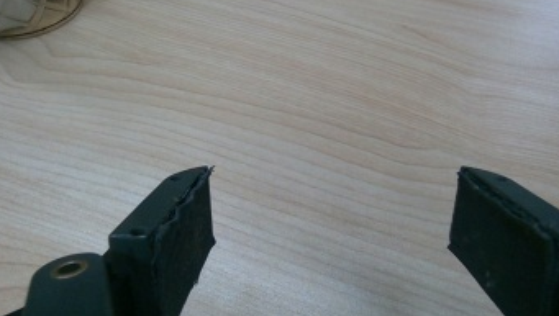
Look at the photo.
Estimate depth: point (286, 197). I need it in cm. 15.6 centimeters
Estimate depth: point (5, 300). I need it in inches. 5.4 inches
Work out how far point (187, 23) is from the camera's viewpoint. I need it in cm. 23.6 centimeters
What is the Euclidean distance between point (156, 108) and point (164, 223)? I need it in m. 0.134 meters
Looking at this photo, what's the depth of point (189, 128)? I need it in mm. 183 millimeters
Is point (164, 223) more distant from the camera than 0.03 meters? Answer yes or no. Yes
